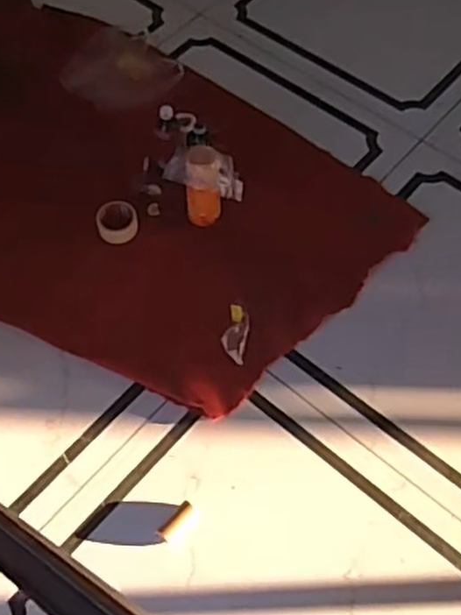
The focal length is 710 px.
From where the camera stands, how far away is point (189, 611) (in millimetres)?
1370

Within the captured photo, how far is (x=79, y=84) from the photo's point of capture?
6.499 feet

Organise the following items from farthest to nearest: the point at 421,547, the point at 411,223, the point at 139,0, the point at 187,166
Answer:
the point at 139,0, the point at 411,223, the point at 187,166, the point at 421,547

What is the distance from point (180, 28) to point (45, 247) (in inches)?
33.30

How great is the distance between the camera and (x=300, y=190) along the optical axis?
1725 mm

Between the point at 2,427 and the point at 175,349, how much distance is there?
1.351 ft

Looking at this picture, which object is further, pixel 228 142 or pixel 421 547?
pixel 228 142

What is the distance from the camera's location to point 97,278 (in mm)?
1668

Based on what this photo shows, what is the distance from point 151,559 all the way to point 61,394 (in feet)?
1.35

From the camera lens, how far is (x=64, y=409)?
1.53 meters

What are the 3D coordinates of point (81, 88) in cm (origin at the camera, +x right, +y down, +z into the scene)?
(-42.5, -62.4, 197.8)

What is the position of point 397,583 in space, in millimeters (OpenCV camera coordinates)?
(315, 522, 1371)

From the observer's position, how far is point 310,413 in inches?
60.04

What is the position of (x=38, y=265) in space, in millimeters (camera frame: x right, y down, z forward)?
(-463, -100, 1673)

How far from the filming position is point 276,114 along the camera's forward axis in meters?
1.92

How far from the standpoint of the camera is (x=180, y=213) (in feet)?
5.73

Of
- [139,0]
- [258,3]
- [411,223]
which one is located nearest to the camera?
[411,223]

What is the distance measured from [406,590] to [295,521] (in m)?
0.24

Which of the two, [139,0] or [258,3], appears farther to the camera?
[258,3]

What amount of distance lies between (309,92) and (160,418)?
1.03 metres

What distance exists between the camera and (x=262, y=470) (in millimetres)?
1479

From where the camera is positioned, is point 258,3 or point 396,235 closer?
point 396,235

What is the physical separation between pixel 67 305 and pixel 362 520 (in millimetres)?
801
